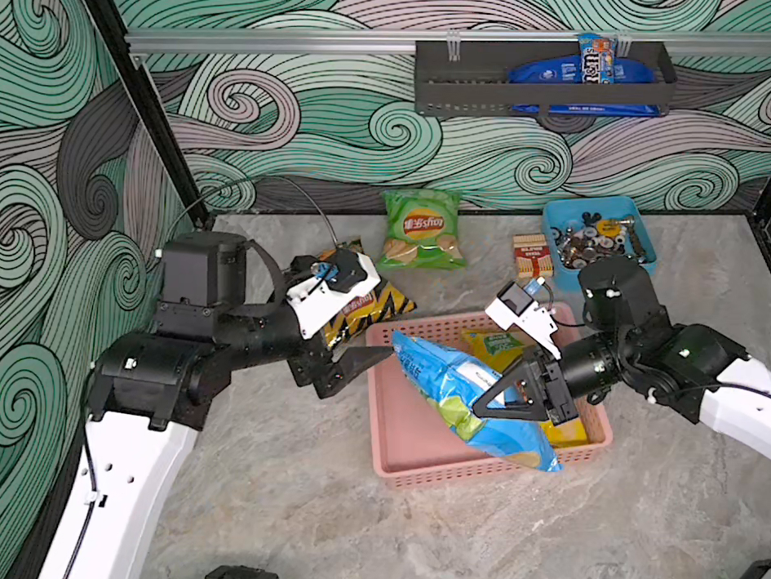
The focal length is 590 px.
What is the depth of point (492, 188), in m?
1.23
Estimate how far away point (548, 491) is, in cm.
87.2
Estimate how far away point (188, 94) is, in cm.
106.8
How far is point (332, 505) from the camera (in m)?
0.86
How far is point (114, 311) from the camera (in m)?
0.98
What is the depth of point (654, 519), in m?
0.85
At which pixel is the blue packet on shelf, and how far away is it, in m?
(553, 69), 0.947 m
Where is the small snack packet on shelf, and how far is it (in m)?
(597, 49), 0.925 m
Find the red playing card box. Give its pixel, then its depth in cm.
(533, 260), 113.5 cm
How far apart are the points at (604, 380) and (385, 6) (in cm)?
68.5
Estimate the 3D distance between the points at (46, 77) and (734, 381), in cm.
93.0
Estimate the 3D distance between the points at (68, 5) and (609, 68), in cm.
80.8
